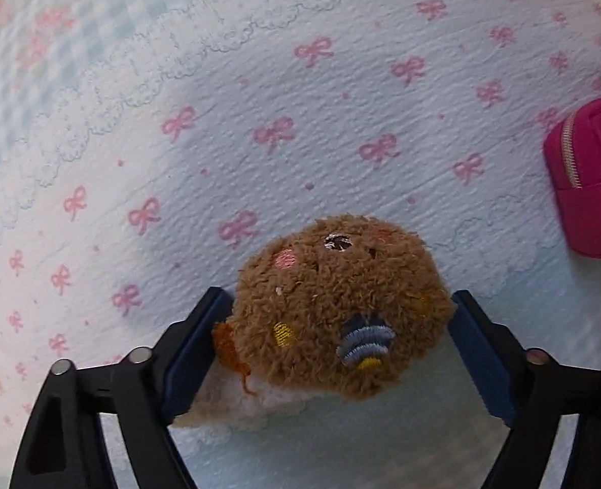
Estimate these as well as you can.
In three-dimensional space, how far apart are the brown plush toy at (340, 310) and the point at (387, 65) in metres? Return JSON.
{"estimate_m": 0.095}
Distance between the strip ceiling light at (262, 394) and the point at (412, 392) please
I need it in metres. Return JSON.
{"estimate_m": null}
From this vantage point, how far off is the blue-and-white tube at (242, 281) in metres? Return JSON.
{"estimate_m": null}
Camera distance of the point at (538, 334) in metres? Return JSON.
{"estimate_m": 0.113}
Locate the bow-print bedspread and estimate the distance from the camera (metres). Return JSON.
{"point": [289, 92], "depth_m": 0.108}
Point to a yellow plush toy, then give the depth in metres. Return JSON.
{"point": null, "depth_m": null}
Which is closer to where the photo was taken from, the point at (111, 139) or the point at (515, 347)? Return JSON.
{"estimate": "point at (515, 347)"}
